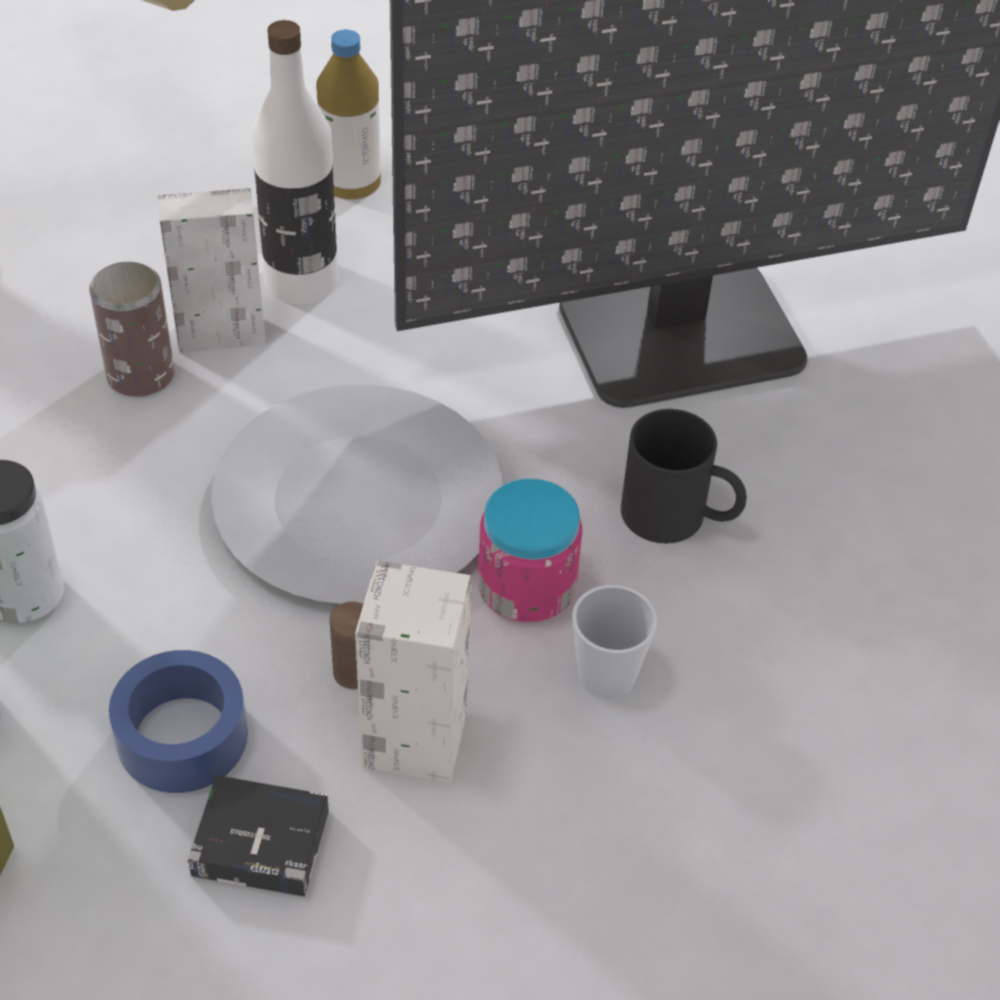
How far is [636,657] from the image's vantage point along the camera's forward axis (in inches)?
55.92

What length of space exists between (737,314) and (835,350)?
0.344ft

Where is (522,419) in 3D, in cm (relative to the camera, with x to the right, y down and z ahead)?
(2.2, -7.8, 167.9)

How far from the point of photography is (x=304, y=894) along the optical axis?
133.7cm

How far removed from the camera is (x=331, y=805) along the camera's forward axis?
1.395 meters

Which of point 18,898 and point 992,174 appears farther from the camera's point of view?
point 992,174

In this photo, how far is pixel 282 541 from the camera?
1.561 metres

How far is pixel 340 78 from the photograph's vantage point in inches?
70.05

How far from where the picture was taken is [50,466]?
162.0 centimetres

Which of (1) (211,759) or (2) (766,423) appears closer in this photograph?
(1) (211,759)

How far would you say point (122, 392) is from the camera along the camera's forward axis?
1674 millimetres

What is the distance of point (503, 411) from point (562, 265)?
153 mm

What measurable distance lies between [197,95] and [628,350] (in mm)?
627

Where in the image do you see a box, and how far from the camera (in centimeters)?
[212,268], 164.8 centimeters

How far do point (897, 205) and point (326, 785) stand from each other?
0.799 metres

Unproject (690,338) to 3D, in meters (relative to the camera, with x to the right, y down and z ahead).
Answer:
(0.191, -0.162, 1.746)

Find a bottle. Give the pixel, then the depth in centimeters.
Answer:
[294, 179], 165.3 centimeters

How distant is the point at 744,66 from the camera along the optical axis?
1520mm

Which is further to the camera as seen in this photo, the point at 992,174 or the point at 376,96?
the point at 992,174
